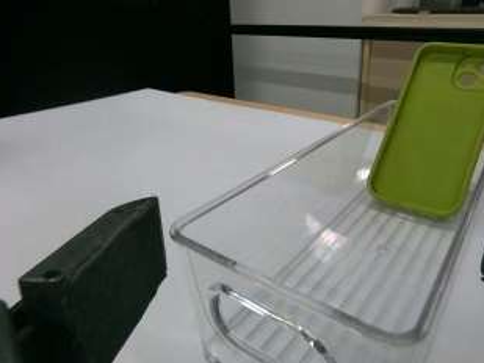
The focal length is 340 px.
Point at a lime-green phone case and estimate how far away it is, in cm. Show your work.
Position in the image: (428, 155)
Opposite edges: (397, 109), (483, 138)
Apparent size = √((483 - 397)² + (138 - 109)²) = 91 px
True size ≈ 7.3 cm
Depth = focal length × true size / apparent size = 340 × 7.3 / 91 = 27.3 cm
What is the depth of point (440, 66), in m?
0.30
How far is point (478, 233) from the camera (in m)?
0.25
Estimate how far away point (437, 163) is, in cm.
27.2
